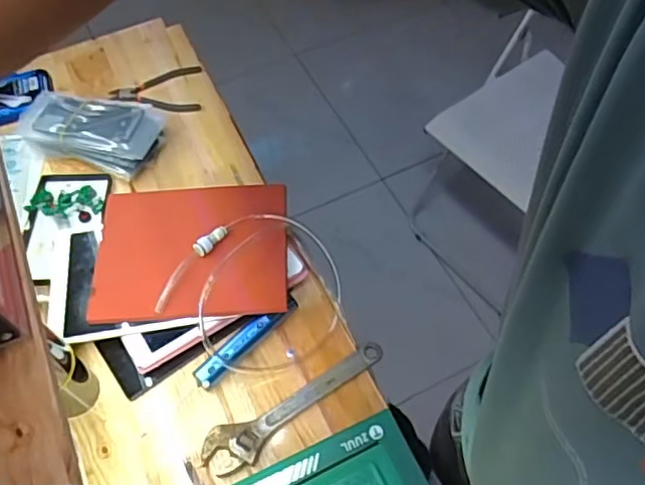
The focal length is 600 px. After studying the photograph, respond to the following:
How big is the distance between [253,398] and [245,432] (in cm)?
4.2

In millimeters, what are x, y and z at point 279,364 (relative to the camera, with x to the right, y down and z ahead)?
(-51, 146, 725)

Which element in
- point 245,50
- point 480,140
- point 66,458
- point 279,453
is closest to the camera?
point 66,458

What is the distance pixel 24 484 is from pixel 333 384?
14.97 inches

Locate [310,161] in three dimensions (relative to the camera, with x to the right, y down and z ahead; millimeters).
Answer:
(-33, -232, 1732)

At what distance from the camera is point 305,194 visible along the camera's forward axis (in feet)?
5.426

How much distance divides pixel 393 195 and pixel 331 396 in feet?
3.221

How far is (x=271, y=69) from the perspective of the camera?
6.223ft

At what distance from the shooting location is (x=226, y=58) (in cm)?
180.8

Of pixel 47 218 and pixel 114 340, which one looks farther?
pixel 47 218

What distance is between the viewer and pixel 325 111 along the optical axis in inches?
80.15

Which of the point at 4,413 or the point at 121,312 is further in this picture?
the point at 121,312

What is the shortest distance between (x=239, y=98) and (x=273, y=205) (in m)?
1.223

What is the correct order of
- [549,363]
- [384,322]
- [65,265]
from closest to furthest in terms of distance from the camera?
[549,363] → [65,265] → [384,322]

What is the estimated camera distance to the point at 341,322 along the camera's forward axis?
29.78 inches

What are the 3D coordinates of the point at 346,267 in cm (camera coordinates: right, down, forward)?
(6.0, 6.3, 153.9)

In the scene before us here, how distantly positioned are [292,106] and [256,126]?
142mm

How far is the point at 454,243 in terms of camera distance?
1.551 meters

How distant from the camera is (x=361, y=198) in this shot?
5.443 feet

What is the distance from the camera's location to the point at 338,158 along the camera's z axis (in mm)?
1756

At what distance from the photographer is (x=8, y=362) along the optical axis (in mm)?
438

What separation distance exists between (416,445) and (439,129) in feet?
2.069
